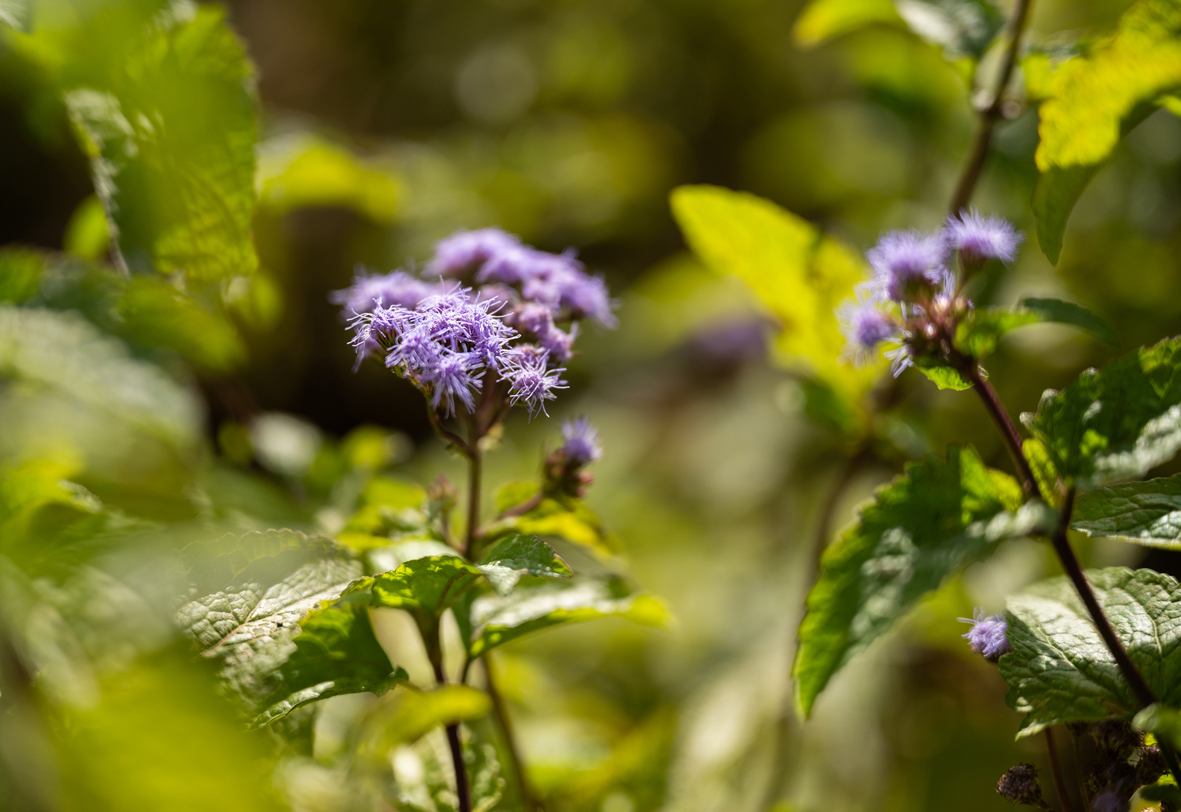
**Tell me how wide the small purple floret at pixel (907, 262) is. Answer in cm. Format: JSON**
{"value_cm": 1}

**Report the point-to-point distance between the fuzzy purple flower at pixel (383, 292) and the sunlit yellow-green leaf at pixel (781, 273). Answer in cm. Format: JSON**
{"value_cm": 7}

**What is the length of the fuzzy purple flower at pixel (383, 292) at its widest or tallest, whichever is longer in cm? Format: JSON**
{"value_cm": 2}

